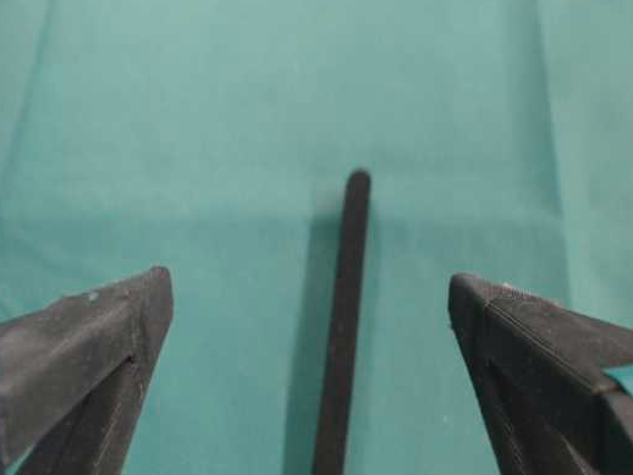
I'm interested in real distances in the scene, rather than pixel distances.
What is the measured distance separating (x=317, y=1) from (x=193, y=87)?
76 mm

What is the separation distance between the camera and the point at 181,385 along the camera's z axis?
295 millimetres

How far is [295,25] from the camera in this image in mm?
372

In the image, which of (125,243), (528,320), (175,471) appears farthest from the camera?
(125,243)

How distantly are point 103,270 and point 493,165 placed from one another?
0.172 m

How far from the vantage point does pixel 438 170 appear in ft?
1.111

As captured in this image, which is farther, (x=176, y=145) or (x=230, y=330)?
(x=176, y=145)

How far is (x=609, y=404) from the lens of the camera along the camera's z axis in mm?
85

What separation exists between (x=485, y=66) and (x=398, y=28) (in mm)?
45

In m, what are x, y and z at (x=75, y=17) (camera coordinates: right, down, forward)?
(-0.115, -0.105, 0.371)

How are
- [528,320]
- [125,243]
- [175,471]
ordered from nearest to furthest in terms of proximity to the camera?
[528,320]
[175,471]
[125,243]

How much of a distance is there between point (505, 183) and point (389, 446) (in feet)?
0.408

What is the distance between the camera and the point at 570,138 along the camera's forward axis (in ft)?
1.140

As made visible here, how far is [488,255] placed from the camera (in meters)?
0.321

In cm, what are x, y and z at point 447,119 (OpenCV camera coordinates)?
(5.9, -5.3, 35.1)

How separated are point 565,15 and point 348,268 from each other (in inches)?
6.86

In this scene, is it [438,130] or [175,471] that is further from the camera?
[438,130]

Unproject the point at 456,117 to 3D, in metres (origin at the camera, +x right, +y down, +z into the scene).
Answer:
(0.063, -0.054, 0.351)

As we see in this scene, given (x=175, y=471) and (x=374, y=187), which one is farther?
(x=374, y=187)

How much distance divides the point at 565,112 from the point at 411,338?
13.1cm

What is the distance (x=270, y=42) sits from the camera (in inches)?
14.46

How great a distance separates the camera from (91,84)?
35.4 centimetres

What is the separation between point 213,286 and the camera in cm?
31.3
